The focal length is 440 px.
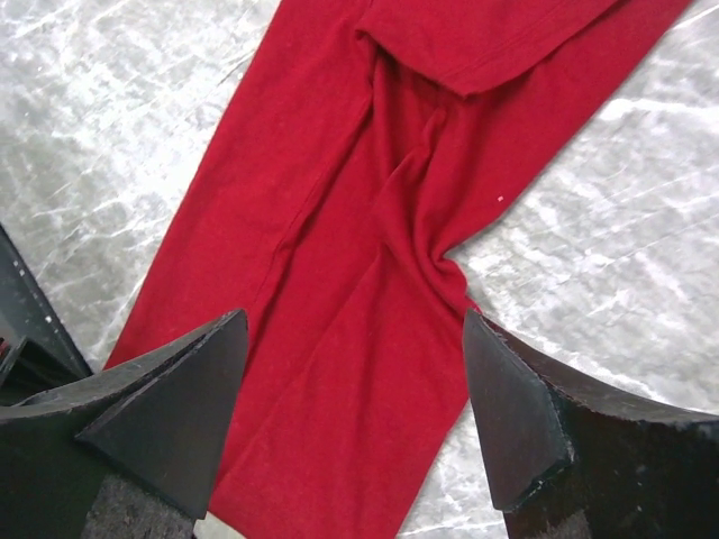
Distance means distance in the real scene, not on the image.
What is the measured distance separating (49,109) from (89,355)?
229 mm

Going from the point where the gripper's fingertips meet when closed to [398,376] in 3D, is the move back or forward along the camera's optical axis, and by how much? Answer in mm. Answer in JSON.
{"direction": "forward", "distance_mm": 157}

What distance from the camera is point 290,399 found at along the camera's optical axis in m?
0.321

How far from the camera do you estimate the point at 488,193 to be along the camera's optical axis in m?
0.302

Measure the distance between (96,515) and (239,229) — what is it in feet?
0.938

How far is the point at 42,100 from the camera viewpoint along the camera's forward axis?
40.4 centimetres

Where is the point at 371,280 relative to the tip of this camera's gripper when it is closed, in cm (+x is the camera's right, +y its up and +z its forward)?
(0.7, 0.9, 16.5)

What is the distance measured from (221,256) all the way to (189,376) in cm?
25.4

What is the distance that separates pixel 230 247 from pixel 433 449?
0.210 meters

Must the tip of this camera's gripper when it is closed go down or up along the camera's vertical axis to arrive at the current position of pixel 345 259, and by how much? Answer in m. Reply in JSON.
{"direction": "up", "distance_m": 0.024}

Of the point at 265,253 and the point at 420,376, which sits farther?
the point at 265,253

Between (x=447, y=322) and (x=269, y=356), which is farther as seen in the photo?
(x=269, y=356)

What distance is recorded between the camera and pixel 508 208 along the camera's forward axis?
30.5 cm

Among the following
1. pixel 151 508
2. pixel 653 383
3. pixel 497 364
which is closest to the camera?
pixel 151 508

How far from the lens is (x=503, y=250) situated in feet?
0.994

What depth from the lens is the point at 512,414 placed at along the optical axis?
0.097 m

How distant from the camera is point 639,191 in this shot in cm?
28.8

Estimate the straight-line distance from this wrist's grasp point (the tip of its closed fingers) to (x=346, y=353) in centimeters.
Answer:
17.1

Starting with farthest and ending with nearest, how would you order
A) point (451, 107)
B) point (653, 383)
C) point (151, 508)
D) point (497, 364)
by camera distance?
point (451, 107)
point (653, 383)
point (497, 364)
point (151, 508)

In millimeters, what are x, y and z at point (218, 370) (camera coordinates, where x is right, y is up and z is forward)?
(-42, -29, 123)

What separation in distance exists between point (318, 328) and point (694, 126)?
286 millimetres

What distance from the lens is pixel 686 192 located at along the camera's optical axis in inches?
11.10

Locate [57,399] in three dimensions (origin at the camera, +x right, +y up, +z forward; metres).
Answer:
(-0.055, -0.023, 0.077)

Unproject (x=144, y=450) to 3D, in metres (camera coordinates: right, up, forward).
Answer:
(-0.042, -0.035, 0.083)

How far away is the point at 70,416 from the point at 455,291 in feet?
0.804

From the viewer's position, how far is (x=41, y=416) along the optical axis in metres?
0.061
